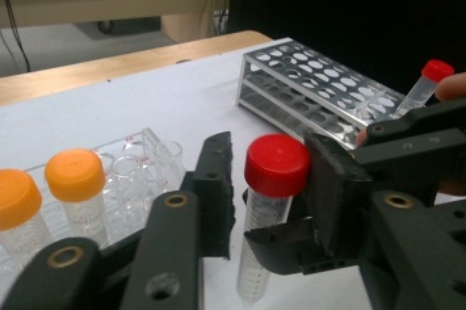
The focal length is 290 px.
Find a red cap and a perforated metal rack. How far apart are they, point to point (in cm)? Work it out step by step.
Red cap: at (278, 159), depth ≈ 9.4 cm
Perforated metal rack: at (301, 89), depth ≈ 30.3 cm
Gap in the image plane ≈ 8.7 cm
Depth gap = 30.3 − 9.4 = 20.9 cm
Straight-line distance = √(gap in the image plane² + depth gap²) = √(8.7² + 20.9²) = 22.6 cm
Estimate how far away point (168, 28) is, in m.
2.171
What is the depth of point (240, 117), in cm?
36.9
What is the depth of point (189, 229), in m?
0.061
